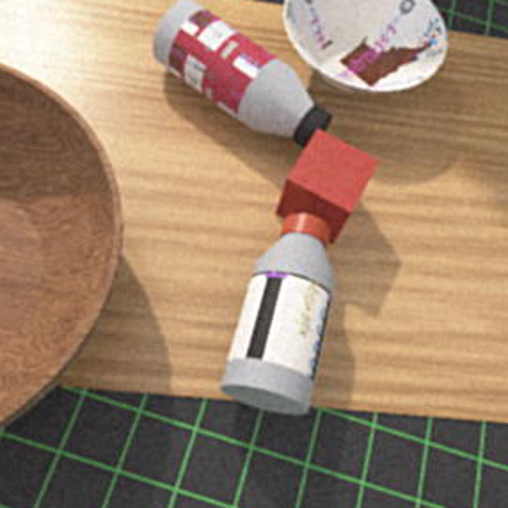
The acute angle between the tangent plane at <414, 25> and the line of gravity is 39 degrees.
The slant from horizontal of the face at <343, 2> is 49 degrees.
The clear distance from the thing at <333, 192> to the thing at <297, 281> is 0.8 cm.
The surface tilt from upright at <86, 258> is 53 degrees.
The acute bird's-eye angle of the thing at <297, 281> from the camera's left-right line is 75 degrees.
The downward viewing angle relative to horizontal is 64 degrees.
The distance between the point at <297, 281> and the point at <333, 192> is 6.8 cm.
